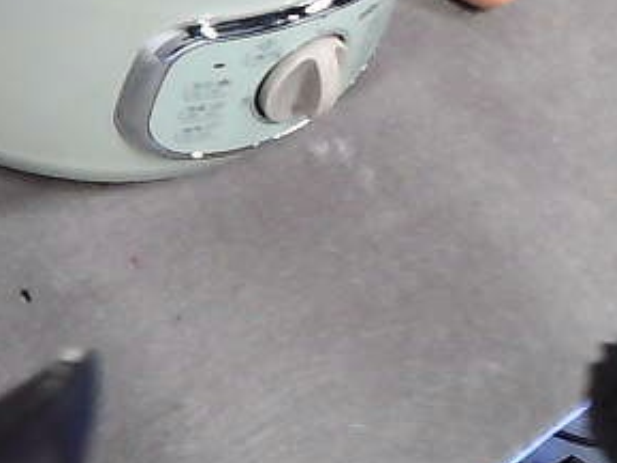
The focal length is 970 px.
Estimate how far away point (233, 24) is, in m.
0.310
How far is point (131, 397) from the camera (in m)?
0.354
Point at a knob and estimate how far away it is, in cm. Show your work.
Pixel: (304, 82)
Opposite edges: (269, 120), (345, 44)
Size in the image = √((345 − 269)² + (120 − 44)²) = 107 px
Real size ≈ 3.9 cm
Depth = focal length × real size ÷ size in the image = 970 × 3.9 ÷ 107 = 35.4 cm
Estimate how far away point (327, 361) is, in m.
0.389
